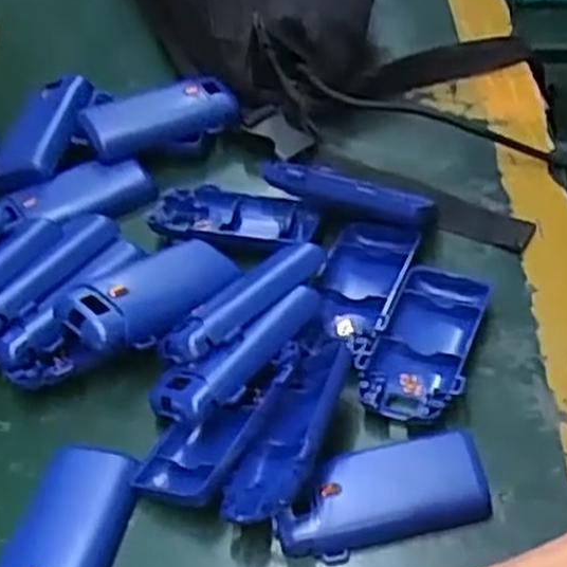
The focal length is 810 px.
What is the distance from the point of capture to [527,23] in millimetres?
1443

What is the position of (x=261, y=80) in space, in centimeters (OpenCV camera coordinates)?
(-1.0, -12.6, 55.7)

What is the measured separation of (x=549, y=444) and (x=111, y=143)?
312mm

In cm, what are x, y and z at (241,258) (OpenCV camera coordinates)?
(-2.1, -1.2, 46.4)

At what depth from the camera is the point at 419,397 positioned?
0.383 m

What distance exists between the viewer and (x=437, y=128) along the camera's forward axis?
52.3cm

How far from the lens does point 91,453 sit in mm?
372

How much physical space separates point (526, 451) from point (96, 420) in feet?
0.681

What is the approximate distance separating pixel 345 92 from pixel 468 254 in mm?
143

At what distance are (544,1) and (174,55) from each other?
102.7 centimetres

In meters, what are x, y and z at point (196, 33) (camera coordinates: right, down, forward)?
(-0.052, -0.157, 0.573)

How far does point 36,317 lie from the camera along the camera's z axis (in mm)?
420

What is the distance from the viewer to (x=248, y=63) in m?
0.554

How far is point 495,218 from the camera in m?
0.469

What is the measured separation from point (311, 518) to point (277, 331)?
9.8cm

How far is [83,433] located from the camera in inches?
15.76

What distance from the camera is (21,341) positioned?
0.414 m

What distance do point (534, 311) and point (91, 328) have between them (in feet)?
0.722
